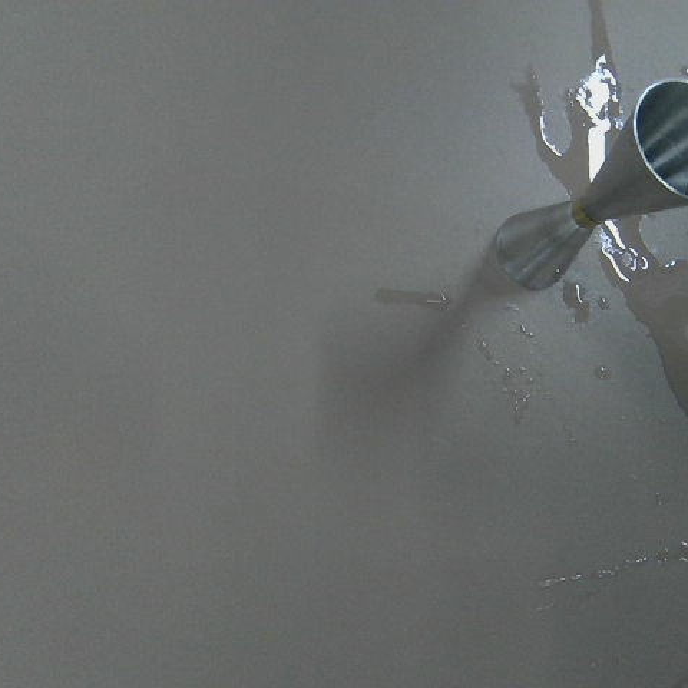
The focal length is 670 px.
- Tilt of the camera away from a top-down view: 18°
